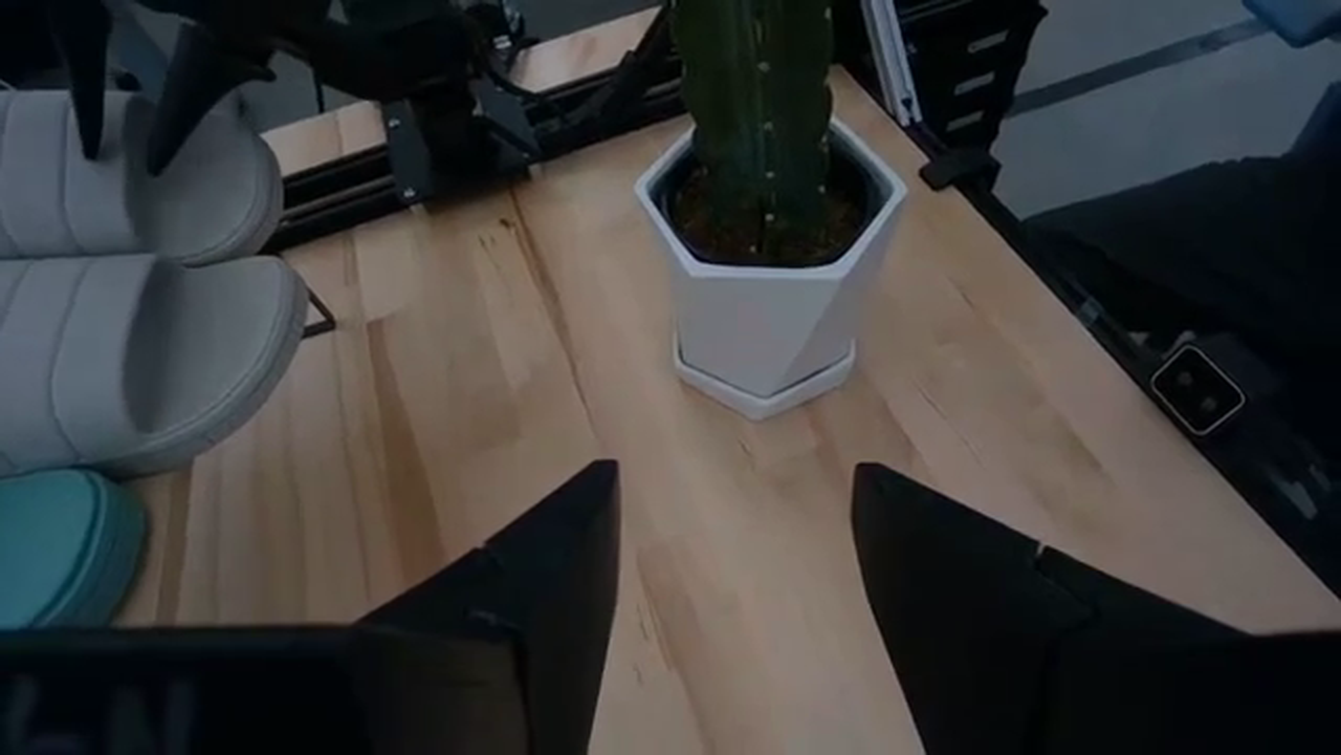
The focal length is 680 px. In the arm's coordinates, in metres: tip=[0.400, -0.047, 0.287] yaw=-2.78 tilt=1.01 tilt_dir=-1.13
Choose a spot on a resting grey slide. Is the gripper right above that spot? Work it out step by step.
Resting grey slide: at (193, 217)
Where the gripper would land: below the image
Gap right in the image ≈ -0.262 m
Gap up in the image ≈ 0.219 m
Image right, in the arm's axes = (cos(yaw), sin(yaw)) = (cos(-2.78), sin(-2.78)) = (-0.935, -0.354)
Image up, in the arm's axes = (-sin(yaw), cos(yaw)) = (0.354, -0.935)
Move = gap right × image right + gap up × image up = -0.262 × (-0.935, -0.354) + 0.219 × (0.354, -0.935) = (0.322, -0.112) m
New position = tip + move = (0.400, -0.047) + (0.322, -0.112) = (0.722, -0.159) m
Distance to move = √(0.322² + (-0.112)²) = 0.341 m
Lined up (within 0.02 m)? 0.341 ≥ 0.02, so no
